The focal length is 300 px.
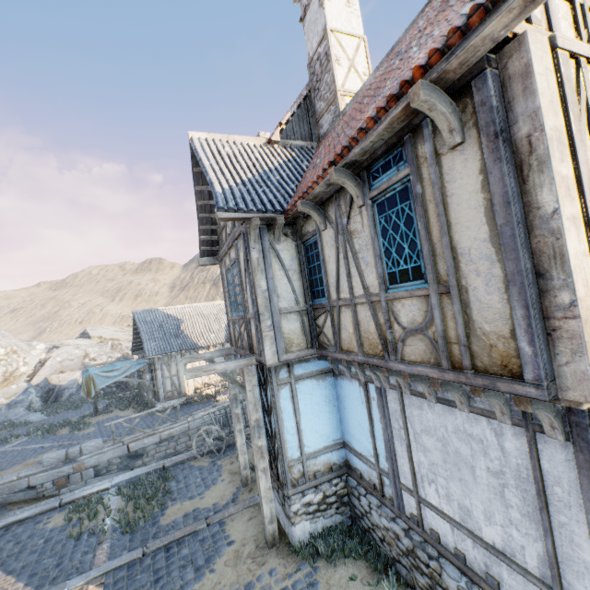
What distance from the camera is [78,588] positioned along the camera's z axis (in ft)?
20.0

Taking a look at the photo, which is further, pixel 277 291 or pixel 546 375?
pixel 277 291

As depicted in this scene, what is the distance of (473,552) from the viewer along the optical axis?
4039mm

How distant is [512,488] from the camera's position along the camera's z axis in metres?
3.44

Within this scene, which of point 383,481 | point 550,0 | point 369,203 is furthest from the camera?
point 383,481

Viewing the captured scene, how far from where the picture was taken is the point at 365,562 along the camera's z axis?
5.70 m

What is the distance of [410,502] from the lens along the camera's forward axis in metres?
5.11

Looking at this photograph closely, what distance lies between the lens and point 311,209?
17.5 ft

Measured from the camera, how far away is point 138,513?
827 centimetres

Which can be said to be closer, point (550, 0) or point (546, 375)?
point (546, 375)

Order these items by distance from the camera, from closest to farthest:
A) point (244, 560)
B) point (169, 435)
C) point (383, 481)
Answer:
1. point (383, 481)
2. point (244, 560)
3. point (169, 435)

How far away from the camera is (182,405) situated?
1869 cm

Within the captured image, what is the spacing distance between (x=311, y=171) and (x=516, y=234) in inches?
192

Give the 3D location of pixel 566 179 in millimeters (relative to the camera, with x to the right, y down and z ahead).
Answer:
(2193, -935, 2383)

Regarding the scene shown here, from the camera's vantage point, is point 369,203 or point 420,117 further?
point 369,203

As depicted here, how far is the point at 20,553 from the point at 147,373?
11.4 meters

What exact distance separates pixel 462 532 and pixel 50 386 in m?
32.5

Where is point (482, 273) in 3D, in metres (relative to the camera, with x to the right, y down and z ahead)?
(1.81, -0.21, 2.84)

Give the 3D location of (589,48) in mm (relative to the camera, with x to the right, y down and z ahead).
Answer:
(2631, -2202, 2635)

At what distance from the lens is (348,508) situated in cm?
675

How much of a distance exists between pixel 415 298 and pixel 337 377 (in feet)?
12.6

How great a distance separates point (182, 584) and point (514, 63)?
366 inches

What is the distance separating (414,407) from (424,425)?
0.29 metres
